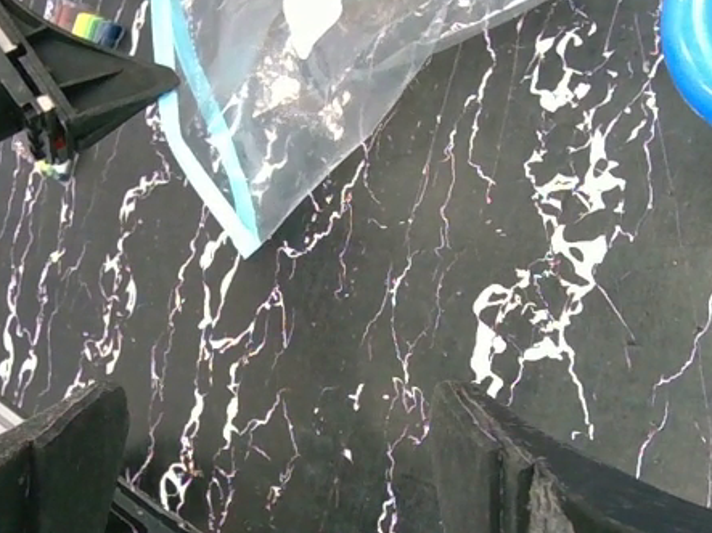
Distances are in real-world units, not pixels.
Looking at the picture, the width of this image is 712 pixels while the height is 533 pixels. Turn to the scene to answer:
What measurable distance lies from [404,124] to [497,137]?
0.060 m

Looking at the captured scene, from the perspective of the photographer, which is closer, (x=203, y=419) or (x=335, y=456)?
(x=335, y=456)

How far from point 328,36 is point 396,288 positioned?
0.162 m

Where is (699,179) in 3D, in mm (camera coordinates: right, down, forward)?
(153, -38, 322)

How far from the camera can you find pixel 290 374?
0.437 m

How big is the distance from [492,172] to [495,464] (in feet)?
0.976

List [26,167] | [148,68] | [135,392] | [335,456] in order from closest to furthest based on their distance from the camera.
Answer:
[335,456]
[148,68]
[135,392]
[26,167]

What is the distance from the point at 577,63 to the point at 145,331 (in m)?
0.349

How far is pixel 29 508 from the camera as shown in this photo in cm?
8.9

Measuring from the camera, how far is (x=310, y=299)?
0.436 meters

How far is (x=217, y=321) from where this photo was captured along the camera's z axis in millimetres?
480

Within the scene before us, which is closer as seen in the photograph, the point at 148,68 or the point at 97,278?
the point at 148,68

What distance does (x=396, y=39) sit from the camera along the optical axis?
1.355ft

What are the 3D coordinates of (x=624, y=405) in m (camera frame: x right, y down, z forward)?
(0.123, 0.064, 0.324)

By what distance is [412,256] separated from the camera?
1.311 feet

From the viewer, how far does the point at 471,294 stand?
376mm

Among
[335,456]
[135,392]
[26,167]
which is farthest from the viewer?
[26,167]

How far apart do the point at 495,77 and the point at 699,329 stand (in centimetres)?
16.7

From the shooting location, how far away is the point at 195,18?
0.481 meters

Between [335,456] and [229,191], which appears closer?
[335,456]

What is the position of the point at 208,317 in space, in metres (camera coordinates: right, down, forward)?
(-0.105, 0.036, 0.486)

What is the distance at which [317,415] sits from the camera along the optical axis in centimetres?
42.0

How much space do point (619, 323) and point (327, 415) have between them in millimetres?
176
